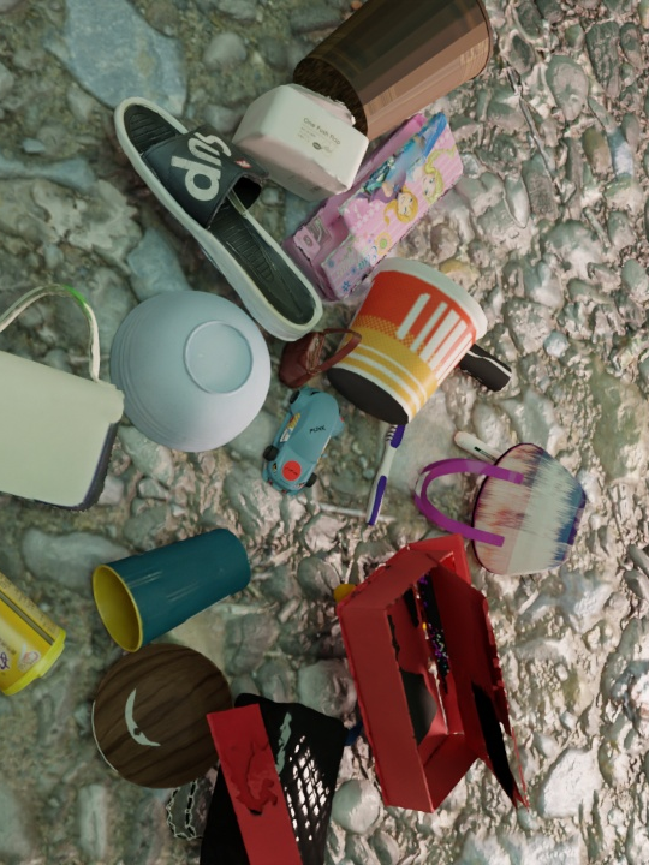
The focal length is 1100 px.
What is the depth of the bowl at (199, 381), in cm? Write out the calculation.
Opposite edges: (110, 370), (271, 370)
Real span ≈ 14.4 cm
Span in pixels = 271 - 110 = 161 px
Depth = focal length · real span / span in pixels = 1100 · 14.4 / 161 = 98.4 cm
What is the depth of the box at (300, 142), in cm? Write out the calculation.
Opposite edges: (246, 110), (358, 171)
Real span ≈ 12.2 cm
Span in pixels = √((358 - 246)² + (171 - 110)²) = 128 px
Depth = focal length · real span / span in pixels = 1100 · 12.2 / 128 = 104.8 cm
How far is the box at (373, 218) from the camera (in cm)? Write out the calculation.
Opposite edges: (308, 277), (452, 133)
Real span ≈ 20.5 cm
Span in pixels = √((452 - 308)² + (277 - 133)²) = 204 px
Depth = focal length · real span / span in pixels = 1100 · 20.5 / 204 = 110.5 cm
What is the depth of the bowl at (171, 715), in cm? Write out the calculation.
Opposite edges: (162, 642), (162, 788)
Real span ≈ 12.5 cm
Span in pixels = 788 - 642 = 146 px
Depth = focal length · real span / span in pixels = 1100 · 12.5 / 146 = 94.2 cm
